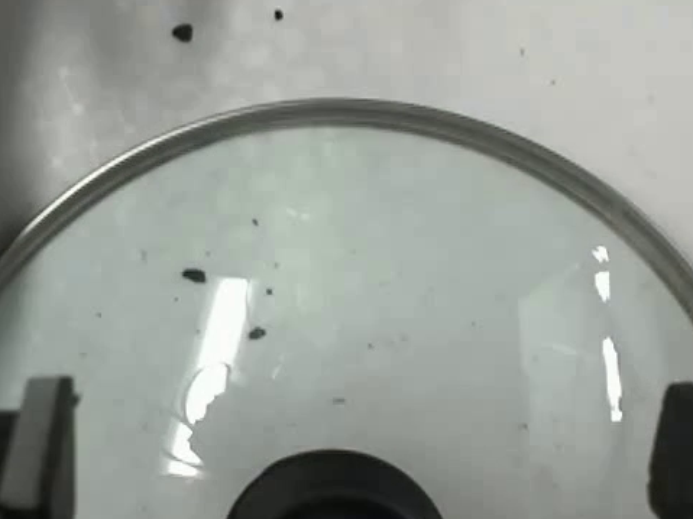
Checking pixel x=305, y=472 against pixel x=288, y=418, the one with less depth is pixel x=305, y=472.
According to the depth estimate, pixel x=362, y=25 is 0.312 metres from the camera.
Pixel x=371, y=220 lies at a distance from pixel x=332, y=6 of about 0.063 metres.
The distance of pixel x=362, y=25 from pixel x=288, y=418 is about 0.115 metres.
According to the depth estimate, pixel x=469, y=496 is 0.310 metres from the camera.
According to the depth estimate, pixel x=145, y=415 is 0.305 metres from the camera.
